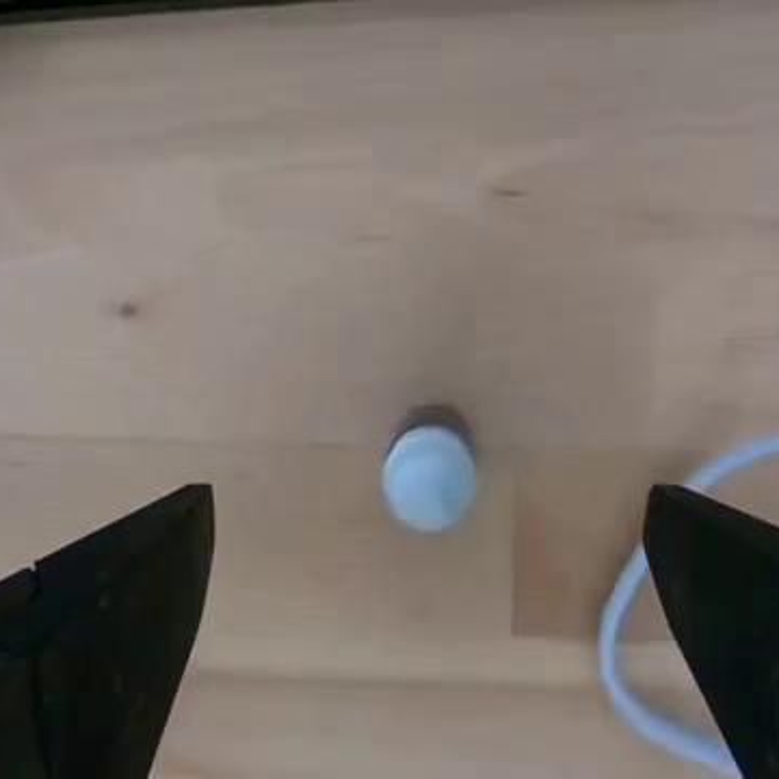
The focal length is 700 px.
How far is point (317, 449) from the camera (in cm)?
17.0
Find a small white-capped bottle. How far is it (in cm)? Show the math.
Position in the image: (425, 474)
Edges: (384, 469), (474, 469)
Size in the image = 474 - 384 = 90 px
Actual size: about 1.7 cm
Distance from the camera = focal length * actual size / size in the image = 700 * 1.7 / 90 = 13.2 cm
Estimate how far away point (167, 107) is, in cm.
16.1
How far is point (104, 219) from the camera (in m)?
0.167
